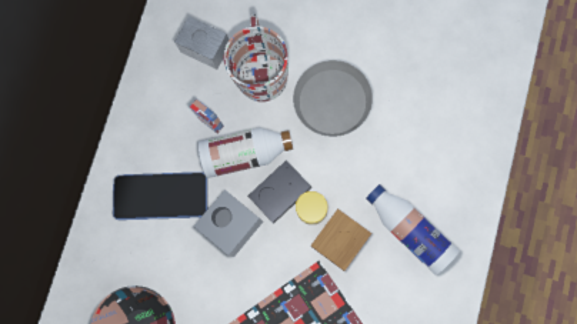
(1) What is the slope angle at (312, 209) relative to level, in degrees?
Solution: 0
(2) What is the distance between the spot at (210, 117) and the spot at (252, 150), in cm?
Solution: 7.5
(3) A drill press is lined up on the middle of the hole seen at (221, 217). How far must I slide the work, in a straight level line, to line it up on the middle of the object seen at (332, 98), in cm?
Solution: 24.1
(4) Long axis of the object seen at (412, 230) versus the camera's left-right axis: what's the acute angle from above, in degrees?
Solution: 45
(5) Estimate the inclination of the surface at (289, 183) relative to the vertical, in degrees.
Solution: 90
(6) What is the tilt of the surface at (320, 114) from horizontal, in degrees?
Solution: 0
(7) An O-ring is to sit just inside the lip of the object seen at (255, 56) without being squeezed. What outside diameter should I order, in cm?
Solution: 8.4
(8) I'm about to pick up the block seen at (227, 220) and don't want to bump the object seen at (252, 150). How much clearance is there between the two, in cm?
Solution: 2.6
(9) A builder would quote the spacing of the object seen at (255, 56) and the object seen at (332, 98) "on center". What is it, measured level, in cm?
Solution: 11.5
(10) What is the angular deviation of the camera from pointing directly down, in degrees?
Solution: 12
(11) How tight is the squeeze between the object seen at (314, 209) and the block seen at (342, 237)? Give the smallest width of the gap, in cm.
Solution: 0.8
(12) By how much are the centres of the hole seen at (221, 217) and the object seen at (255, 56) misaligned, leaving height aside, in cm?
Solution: 22.8
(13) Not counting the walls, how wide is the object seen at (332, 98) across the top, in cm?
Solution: 11.8
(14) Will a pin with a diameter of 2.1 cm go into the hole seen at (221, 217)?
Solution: yes
